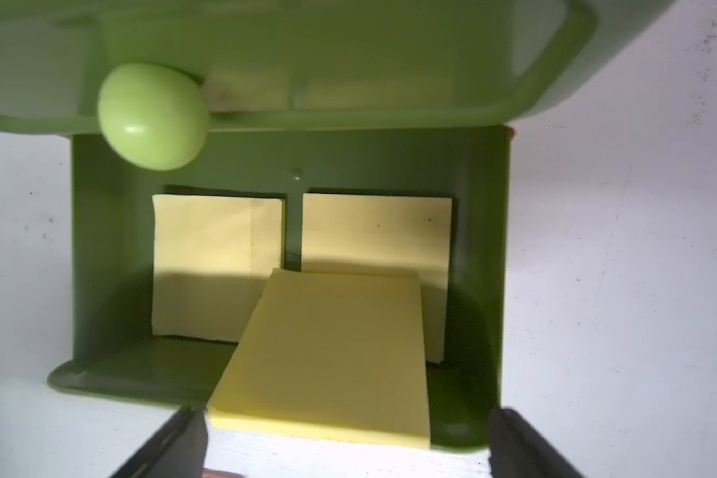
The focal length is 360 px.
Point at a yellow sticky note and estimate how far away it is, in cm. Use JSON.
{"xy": [337, 329], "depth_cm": 16.3}
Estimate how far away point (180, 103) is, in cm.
8.0
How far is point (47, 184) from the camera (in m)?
0.32
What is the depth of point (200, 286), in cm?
21.4
